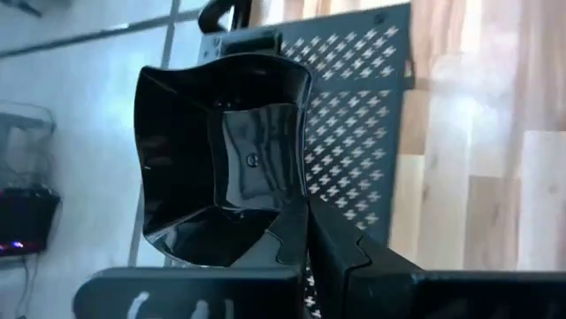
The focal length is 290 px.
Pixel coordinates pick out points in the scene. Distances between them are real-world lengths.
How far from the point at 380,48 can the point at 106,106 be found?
7.775 feet

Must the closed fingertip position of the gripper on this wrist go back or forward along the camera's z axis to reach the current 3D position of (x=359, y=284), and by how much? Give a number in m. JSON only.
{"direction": "back", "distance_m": 0.054}

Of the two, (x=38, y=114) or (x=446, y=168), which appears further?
(x=38, y=114)

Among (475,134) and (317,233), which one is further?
(475,134)

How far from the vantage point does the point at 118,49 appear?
2.144 metres

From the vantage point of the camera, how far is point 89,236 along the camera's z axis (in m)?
1.996

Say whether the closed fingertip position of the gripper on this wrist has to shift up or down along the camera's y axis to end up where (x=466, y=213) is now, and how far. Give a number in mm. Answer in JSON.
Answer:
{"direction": "down", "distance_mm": 35}

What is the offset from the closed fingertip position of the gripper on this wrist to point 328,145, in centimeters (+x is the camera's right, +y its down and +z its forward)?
(2.5, -3.2, 12.4)

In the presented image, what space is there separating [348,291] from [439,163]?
299 mm

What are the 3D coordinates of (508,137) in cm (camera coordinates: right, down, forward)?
(22.8, -2.5, 28.8)

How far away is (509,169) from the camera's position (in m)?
0.284

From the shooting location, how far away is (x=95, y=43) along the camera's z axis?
229.5cm

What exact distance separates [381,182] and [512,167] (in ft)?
0.569

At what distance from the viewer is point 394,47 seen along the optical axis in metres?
0.218

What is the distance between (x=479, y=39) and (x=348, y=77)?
19.3 cm

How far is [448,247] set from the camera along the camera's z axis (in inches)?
11.82

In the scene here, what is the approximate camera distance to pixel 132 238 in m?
1.807

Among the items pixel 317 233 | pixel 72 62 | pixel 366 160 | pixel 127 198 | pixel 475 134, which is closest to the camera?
pixel 317 233

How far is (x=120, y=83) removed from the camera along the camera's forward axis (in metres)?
2.067

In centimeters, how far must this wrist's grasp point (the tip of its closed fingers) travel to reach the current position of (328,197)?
12.1

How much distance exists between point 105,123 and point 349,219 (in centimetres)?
232.9

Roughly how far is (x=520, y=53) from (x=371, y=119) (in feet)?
0.680

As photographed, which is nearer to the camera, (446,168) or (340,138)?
(340,138)

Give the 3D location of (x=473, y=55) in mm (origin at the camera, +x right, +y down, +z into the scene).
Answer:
(208, -117, 312)

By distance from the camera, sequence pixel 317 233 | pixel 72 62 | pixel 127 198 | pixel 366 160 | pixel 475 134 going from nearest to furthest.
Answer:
pixel 317 233, pixel 366 160, pixel 475 134, pixel 127 198, pixel 72 62

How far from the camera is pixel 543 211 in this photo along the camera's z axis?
0.881ft

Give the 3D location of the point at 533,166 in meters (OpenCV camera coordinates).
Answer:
(0.243, 0.004, 0.276)
